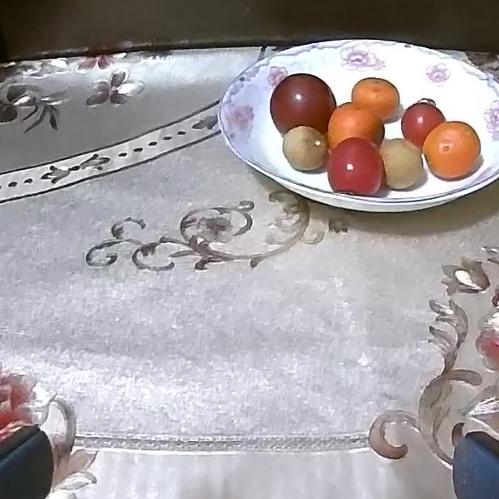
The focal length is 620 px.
[request] Say the dark red tomato at x=356, y=171 is blown rightward. Does it drift toward the edge or the middle of the image?
[reply] the edge
[request] Hooking the white bowl at x=420, y=74 and towing it leftward across the picture would take it which way, toward the centre or away from the centre?
[reply] toward the centre
[request] For the shortest reach from an image edge to the white bowl at x=420, y=74, should the arm enter from the left or right edge?
[reply] right
